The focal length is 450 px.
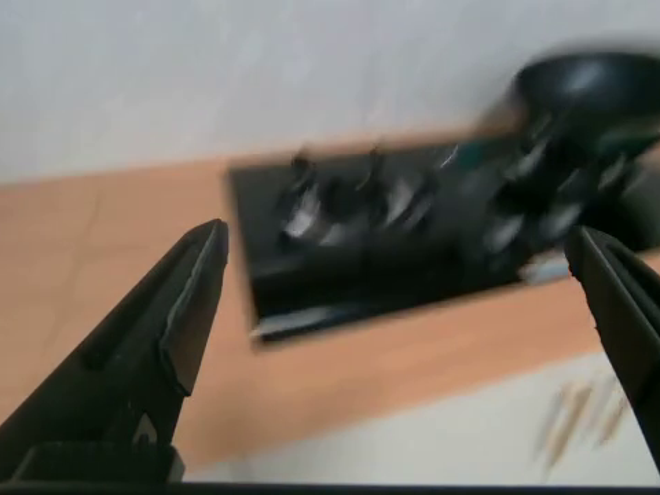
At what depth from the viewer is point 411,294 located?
462 mm

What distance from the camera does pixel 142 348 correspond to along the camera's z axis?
79mm

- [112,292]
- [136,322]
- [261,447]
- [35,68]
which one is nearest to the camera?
[136,322]

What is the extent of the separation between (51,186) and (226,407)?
49.2 centimetres

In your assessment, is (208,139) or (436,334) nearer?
(436,334)

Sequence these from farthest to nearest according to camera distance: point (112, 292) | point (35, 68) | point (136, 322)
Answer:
point (35, 68) > point (112, 292) > point (136, 322)

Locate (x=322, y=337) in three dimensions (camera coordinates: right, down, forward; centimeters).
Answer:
(-0.6, 8.5, 42.5)

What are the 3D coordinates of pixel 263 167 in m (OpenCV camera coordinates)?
(-0.100, -0.123, 0.696)

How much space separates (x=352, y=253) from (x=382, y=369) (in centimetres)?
16.4

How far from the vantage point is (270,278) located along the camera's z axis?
0.49m

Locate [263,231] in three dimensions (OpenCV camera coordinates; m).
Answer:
(-0.081, -0.020, 0.561)

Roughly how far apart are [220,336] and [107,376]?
14.54 inches

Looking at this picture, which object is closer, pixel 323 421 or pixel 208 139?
pixel 323 421

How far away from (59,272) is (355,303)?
13.01 inches

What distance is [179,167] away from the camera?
0.72m

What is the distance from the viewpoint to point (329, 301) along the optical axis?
0.46 m

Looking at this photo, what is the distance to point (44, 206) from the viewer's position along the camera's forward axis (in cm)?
63.5

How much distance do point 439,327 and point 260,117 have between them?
0.49 meters

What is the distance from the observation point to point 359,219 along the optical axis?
1.876 feet

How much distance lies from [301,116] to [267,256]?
1.067 ft

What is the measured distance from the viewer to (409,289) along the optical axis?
470mm

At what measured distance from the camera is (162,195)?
648mm
